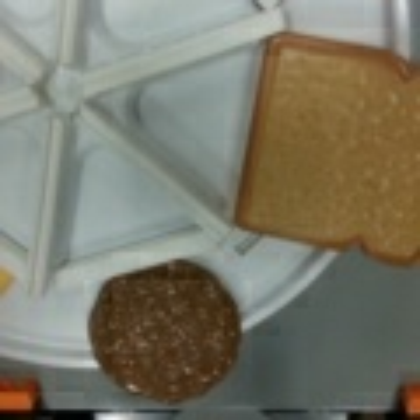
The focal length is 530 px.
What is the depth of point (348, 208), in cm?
21.8
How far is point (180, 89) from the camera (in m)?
0.220
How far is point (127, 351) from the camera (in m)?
0.257
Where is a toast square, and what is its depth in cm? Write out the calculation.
Pixel: (327, 148)
Edges: (324, 248), (361, 48)
Size in pixels = √((361 - 324)² + (248 - 48)²) = 203 px
True size ≈ 8.0 cm
Depth = focal length × true size / size in pixels = 530 × 8.0 / 203 = 20.9 cm
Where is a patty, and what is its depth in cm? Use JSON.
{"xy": [166, 330], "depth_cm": 25.5}
